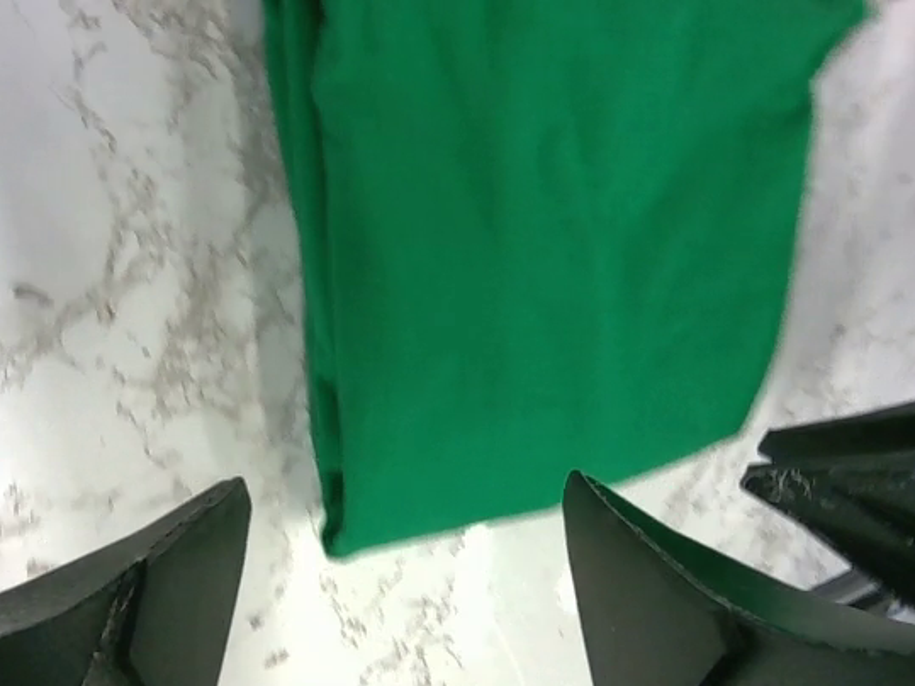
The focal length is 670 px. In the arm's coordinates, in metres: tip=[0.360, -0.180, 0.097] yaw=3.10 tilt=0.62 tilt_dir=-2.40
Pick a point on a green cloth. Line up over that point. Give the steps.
Green cloth: pixel (545, 191)
Spot straight below the gripper: (285, 364)
Gap right in the image ≈ 0.072 m
Gap up in the image ≈ 0.055 m
Image right, in the arm's axes = (cos(yaw), sin(yaw)) = (cos(3.10), sin(3.10)) = (-0.999, 0.042)
Image up, in the arm's axes = (-sin(yaw), cos(yaw)) = (-0.042, -0.999)
Move = gap right × image right + gap up × image up = 0.072 × (-0.999, 0.042) + 0.055 × (-0.042, -0.999) = (-0.074, -0.052) m
New position = tip + move = (0.360, -0.180) + (-0.074, -0.052) = (0.286, -0.232) m
Distance to move = √((-0.074)² + (-0.052)²) = 0.090 m
Lined up to begin with (within 0.02 m)? 0.090 ≥ 0.02, so no
